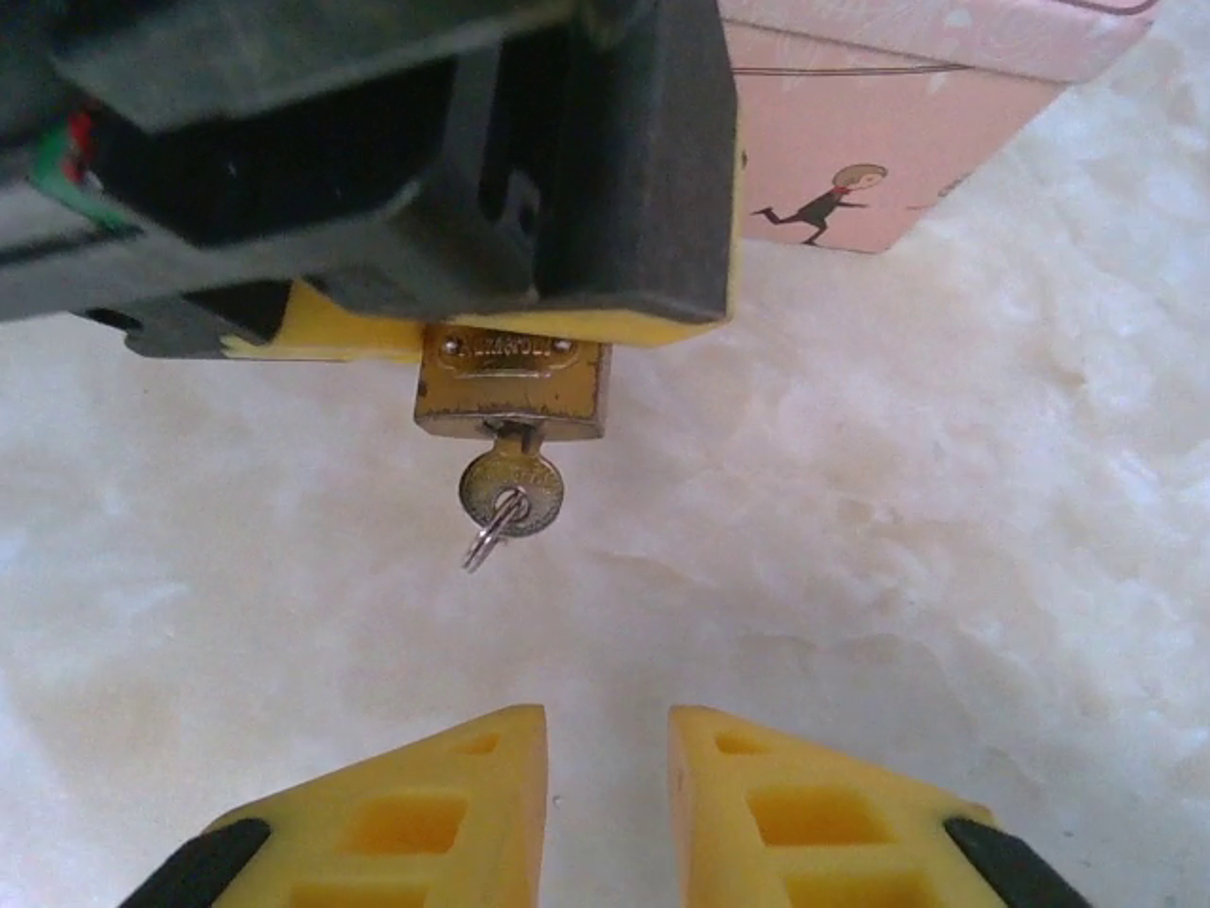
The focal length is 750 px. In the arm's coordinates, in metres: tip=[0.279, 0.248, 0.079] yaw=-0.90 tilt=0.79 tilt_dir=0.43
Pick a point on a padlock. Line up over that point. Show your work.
Padlock: at (513, 388)
Spot straight below the gripper: (529, 727)
Error right in the picture ≈ -0.013 m
Error up in the picture ≈ 0.050 m
Picture right, in the arm's axes = (cos(yaw), sin(yaw)) = (cos(-0.90), sin(-0.90)) = (0.622, -0.783)
Picture up, in the arm's axes = (-sin(yaw), cos(yaw)) = (0.783, 0.622)
Move = error right × picture right + error up × picture up = -0.013 × (0.622, -0.783) + 0.050 × (0.783, 0.622) = (0.031, 0.041) m
Target = tip + move = (0.279, 0.248) + (0.031, 0.041) = (0.310, 0.289) m
Distance to move = √(0.031² + 0.041²) = 0.051 m
Lined up before moving (within 0.02 m)? 0.051 ≥ 0.02, so no
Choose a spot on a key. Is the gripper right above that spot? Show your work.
Key: at (513, 488)
Spot straight below the gripper: (529, 727)
Error right in the picture ≈ -0.011 m
Error up in the picture ≈ 0.038 m
Picture right, in the arm's axes = (cos(yaw), sin(yaw)) = (cos(-0.90), sin(-0.90)) = (0.622, -0.783)
Picture up, in the arm's axes = (-sin(yaw), cos(yaw)) = (0.783, 0.622)
Move = error right × picture right + error up × picture up = -0.011 × (0.622, -0.783) + 0.038 × (0.783, 0.622) = (0.023, 0.032) m
Target = tip + move = (0.279, 0.248) + (0.023, 0.032) = (0.302, 0.280) m
Distance to move = √(0.023² + 0.032²) = 0.039 m
Lined up (within 0.02 m)? 0.039 ≥ 0.02, so no
